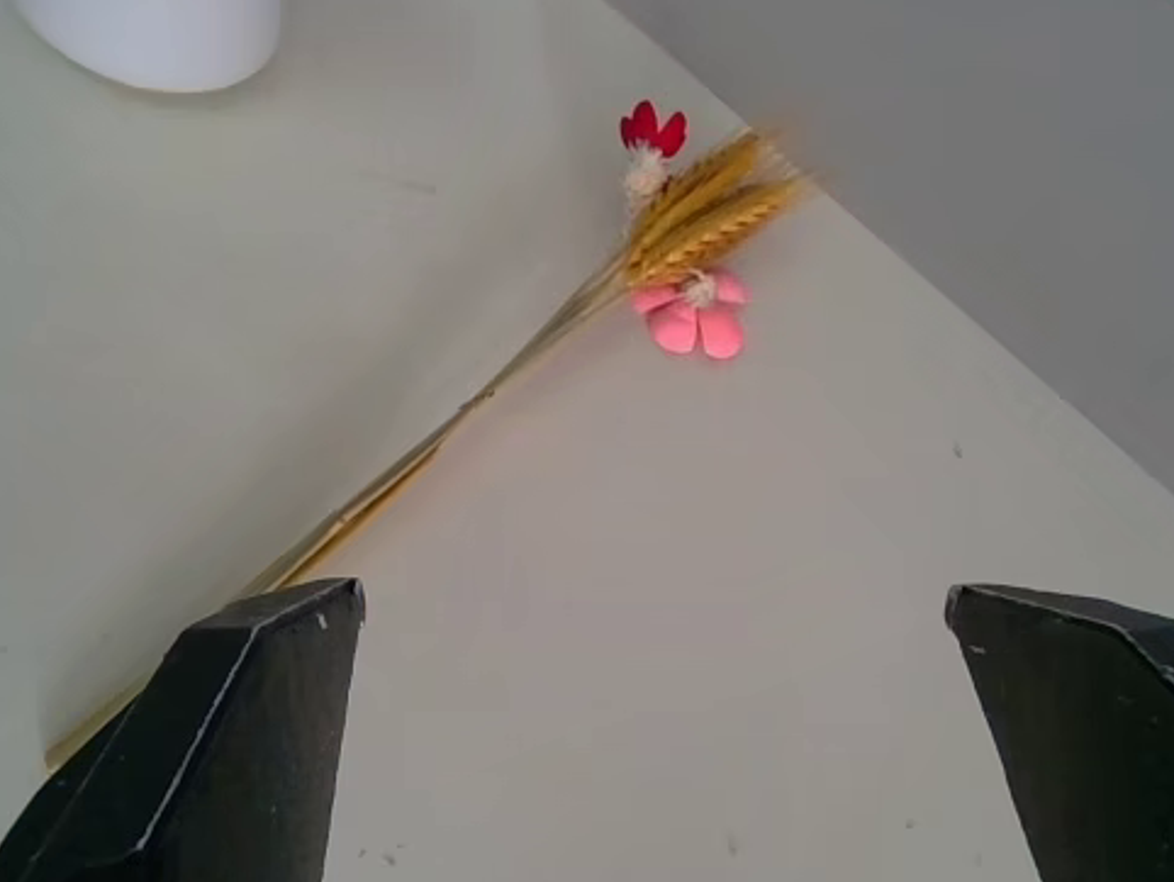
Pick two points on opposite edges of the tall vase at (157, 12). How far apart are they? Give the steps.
Actual span ≈ 7.7 cm
Opposite edges: (20, 12), (278, 12)
Span in the image = 278 - 20 = 258 px
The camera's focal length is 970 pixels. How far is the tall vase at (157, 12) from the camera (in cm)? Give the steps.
Depth = focal length · actual span / span in the image = 970 · 7.7 / 258 = 28.9 cm
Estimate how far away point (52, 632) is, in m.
0.24
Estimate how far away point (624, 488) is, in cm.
32.1
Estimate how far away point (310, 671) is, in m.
0.09
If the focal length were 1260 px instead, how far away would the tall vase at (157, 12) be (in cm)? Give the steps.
Depth = focal length · actual span / span in the image = 1260 · 7.7 / 258 = 37.6 cm
